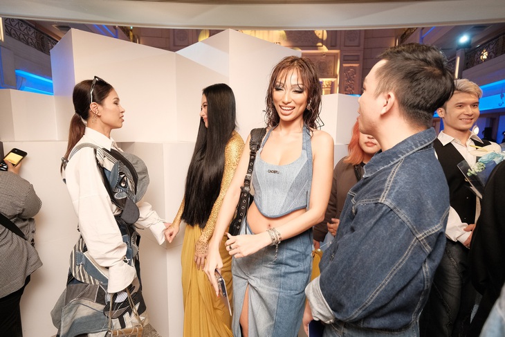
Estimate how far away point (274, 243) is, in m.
0.92
